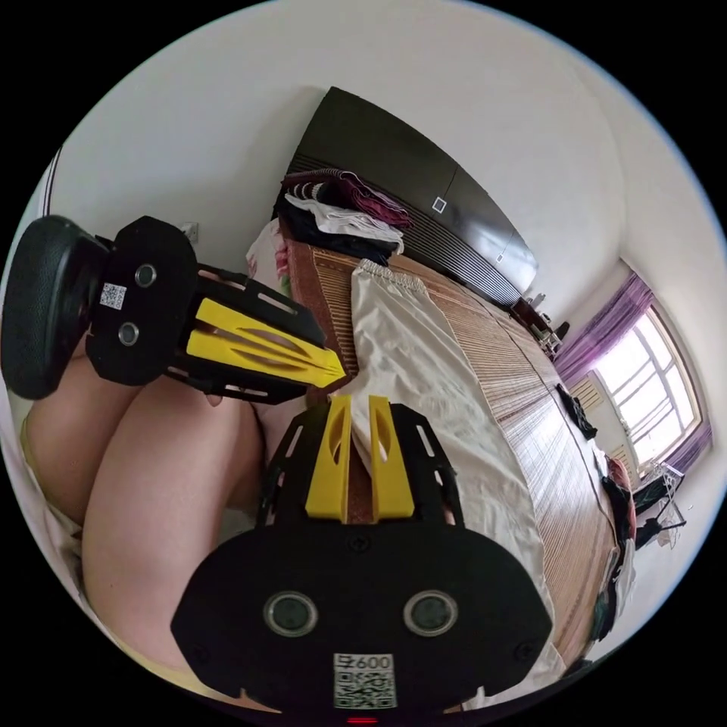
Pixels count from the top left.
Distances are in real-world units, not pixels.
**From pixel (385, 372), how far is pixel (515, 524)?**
59.0 cm

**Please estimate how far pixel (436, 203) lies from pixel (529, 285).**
273.6 cm

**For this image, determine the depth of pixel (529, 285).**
290.9 cm

